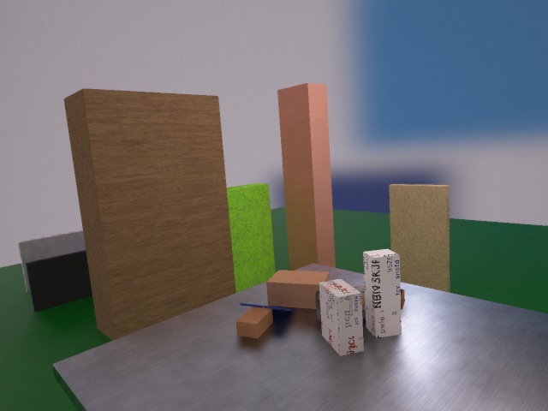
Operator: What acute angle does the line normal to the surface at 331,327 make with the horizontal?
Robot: 0°
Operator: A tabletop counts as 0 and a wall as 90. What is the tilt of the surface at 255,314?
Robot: 0°
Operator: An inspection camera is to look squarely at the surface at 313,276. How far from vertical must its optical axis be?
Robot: 0°
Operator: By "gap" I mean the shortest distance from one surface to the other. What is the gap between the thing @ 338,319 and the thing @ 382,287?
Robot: 42 millimetres
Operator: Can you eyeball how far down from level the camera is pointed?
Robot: 8°
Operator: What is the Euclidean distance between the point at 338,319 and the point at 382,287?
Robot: 110 millimetres
